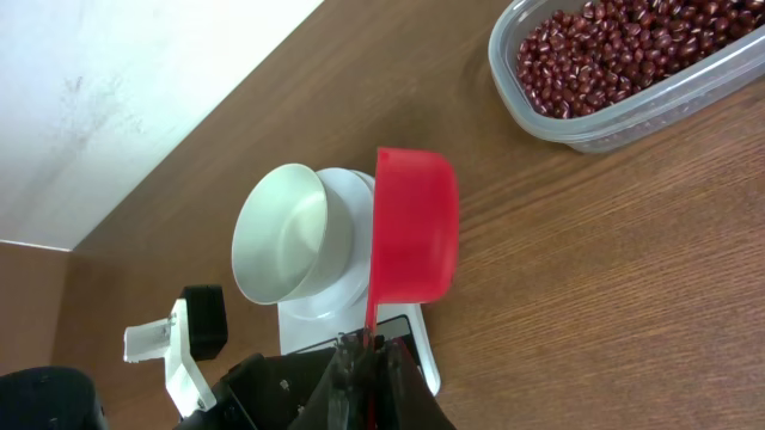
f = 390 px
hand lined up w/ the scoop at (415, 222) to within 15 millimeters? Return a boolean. False
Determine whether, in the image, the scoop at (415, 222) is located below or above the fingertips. Above.
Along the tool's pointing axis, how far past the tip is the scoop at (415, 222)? ~1.7 centimeters.
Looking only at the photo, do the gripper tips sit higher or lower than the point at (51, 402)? Higher.
